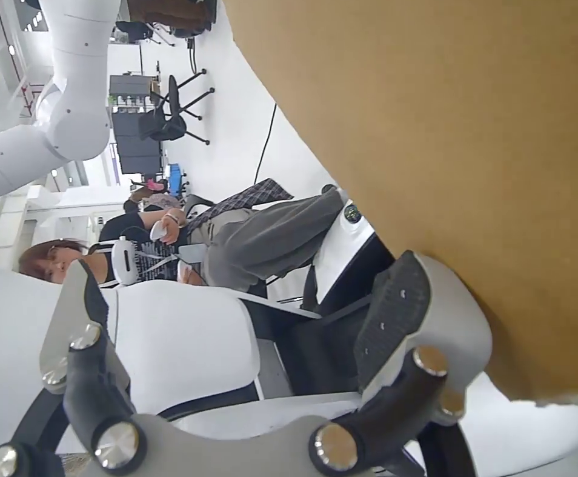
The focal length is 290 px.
Distance of the spot at pixel <259, 165> from the lens?
=> 79.9 inches.
how far away is the spot at pixel <218, 60> from the spot at pixel <51, 382>
=> 113.4 inches.
What's the depth to the spot at pixel <178, 133>?
=> 115.3 inches.
Which is at a greater distance from the camera, the spot at pixel <423, 367> or the spot at pixel <218, 60>?
=> The spot at pixel <218, 60>.
Could you tell me how far apart the spot at pixel <423, 367> and the spot at pixel <87, 156> really are?
=> 22.8 inches.
which one is more distant the spot at pixel <213, 206> or the spot at pixel <51, 382>
=> The spot at pixel <213, 206>.
Need depth of the spot at pixel <87, 156> from the camera.
=> 18.1 inches.
Distance, the spot at pixel <259, 165> to the spot at pixel <178, 133>?
=> 57.3 inches.
